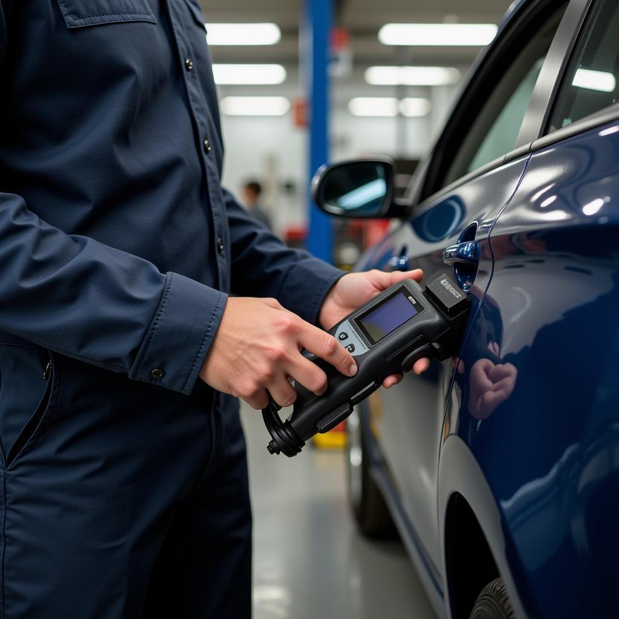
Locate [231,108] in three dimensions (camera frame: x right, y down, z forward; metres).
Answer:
(-1.72, -4.41, 14.69)

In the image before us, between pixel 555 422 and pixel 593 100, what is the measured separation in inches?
18.7

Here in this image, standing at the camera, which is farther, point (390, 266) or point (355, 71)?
point (355, 71)

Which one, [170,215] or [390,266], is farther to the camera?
[390,266]

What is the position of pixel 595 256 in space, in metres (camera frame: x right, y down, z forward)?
(0.26, -0.05, 0.62)

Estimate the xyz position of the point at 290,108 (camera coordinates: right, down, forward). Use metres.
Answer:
(-0.42, -4.41, 14.67)

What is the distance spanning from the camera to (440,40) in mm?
10234

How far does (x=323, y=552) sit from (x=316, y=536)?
132mm

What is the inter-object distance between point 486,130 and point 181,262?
3.19ft

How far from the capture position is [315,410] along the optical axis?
0.90 meters

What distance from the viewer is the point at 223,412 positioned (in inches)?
44.9

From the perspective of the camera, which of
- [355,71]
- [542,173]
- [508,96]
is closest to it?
[542,173]

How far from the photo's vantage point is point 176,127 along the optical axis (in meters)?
0.99

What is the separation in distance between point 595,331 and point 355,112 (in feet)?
49.1

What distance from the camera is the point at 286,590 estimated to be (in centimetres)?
215

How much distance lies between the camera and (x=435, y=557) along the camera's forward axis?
1189mm

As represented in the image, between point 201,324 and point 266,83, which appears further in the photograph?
point 266,83

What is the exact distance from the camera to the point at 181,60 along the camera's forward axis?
1.02 meters

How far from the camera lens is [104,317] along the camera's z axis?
2.68 feet

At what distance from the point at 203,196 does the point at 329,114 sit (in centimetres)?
377

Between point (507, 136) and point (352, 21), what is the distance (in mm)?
10138

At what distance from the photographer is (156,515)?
966 millimetres

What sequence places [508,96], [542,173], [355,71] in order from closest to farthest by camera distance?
[542,173] < [508,96] < [355,71]
